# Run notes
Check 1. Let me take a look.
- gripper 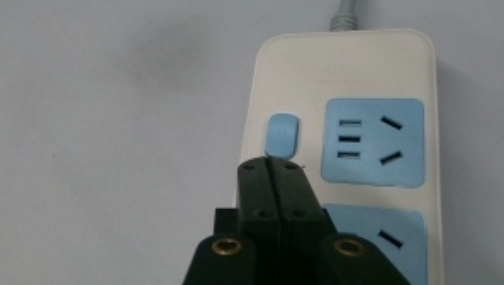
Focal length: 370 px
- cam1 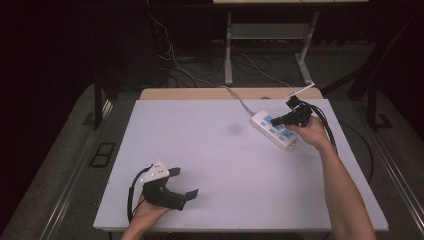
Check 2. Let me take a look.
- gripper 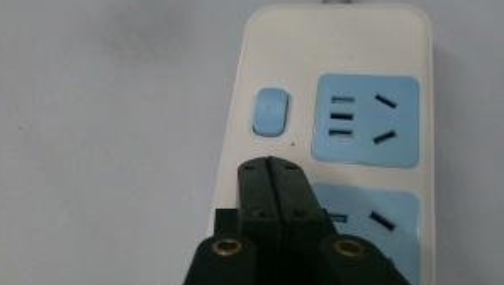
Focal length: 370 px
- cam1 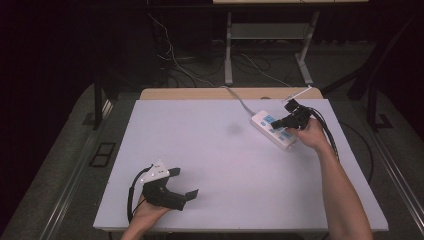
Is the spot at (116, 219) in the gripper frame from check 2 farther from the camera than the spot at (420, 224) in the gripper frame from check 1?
yes
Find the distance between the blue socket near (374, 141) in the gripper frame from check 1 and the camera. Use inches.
5.3
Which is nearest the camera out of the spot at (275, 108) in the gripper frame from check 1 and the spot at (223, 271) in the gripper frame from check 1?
spot at (223, 271) in the gripper frame from check 1
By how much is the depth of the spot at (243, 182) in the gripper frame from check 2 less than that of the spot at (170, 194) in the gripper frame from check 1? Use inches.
3.3
